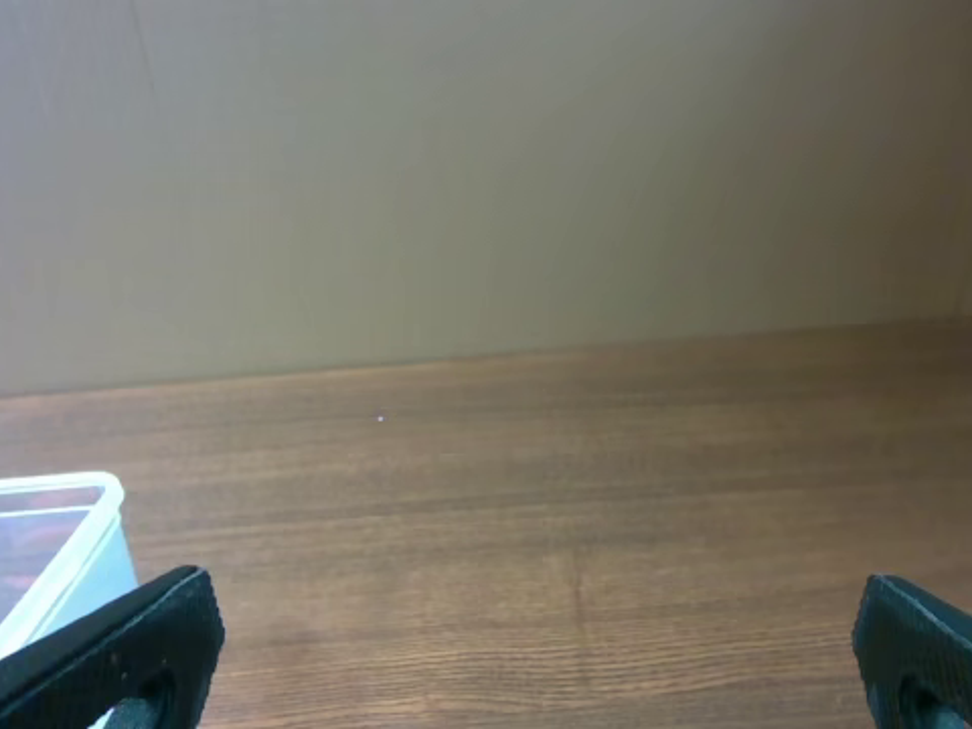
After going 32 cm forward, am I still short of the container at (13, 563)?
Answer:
no
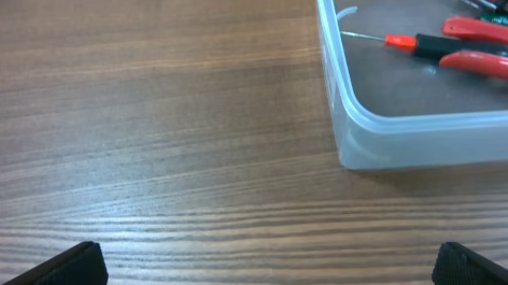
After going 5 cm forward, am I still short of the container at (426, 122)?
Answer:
yes
